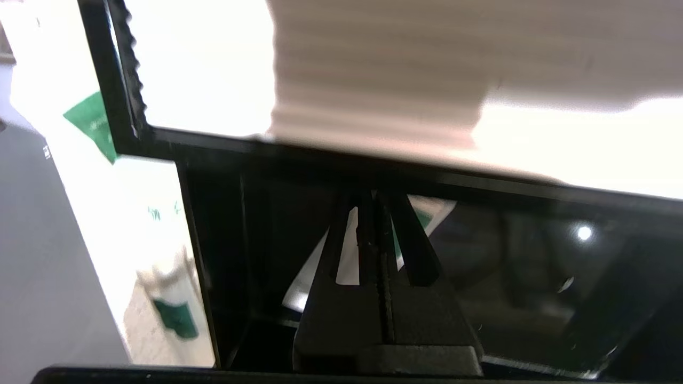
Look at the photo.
Measured from the camera, point (191, 311) is 21.1 cm away.
Measured from the camera, point (489, 258) is 16.9 cm away.
Measured from the camera, point (589, 257) is 16.3 cm away.
Measured from the camera, point (44, 112) is 15.6 cm away.
Measured from the camera, point (607, 332) is 17.9 cm away.
Measured from the camera, point (543, 248) is 16.4 cm away.
distance from point (607, 332) to point (543, 248) is roughly 6.4 cm
Measured from the camera, point (485, 240) is 16.4 cm away.
